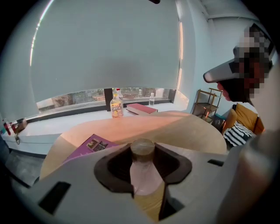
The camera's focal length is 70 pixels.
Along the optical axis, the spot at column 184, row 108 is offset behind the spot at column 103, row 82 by 381 mm.
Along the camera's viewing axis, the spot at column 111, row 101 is 470 mm out.
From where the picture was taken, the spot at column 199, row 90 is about 807 mm away.
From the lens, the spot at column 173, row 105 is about 953 mm away.
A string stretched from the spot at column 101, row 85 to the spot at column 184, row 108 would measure 1034 mm.
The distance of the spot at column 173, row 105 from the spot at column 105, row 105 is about 920 mm.
